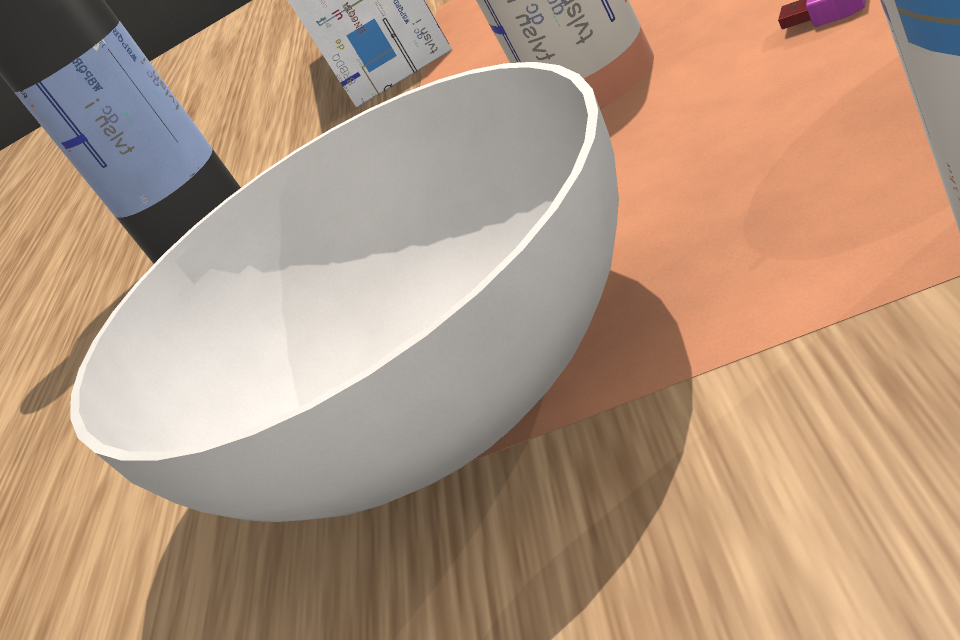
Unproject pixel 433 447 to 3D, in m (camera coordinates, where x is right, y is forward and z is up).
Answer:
(-0.011, 0.267, -0.031)

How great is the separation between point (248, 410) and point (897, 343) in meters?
0.207

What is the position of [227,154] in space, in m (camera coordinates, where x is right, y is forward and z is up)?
(-0.159, 0.693, 0.104)

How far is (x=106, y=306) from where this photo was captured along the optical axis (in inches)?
22.95

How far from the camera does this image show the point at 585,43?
0.449m

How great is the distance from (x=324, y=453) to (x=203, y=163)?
0.327 m

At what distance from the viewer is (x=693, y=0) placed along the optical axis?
504 millimetres

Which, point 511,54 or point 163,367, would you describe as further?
point 511,54

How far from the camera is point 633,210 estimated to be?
15.06 inches

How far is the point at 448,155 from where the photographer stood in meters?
0.390

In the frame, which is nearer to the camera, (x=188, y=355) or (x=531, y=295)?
(x=531, y=295)

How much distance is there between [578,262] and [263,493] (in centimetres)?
9.5

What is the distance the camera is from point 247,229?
39.7cm

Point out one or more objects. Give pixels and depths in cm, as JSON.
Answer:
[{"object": "bowl", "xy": [358, 293], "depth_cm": 40.0}]

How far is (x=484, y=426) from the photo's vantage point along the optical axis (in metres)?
0.274

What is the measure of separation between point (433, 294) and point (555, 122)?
3.13 inches

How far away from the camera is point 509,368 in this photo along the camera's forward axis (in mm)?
264

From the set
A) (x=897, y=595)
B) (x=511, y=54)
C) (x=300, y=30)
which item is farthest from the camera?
(x=300, y=30)
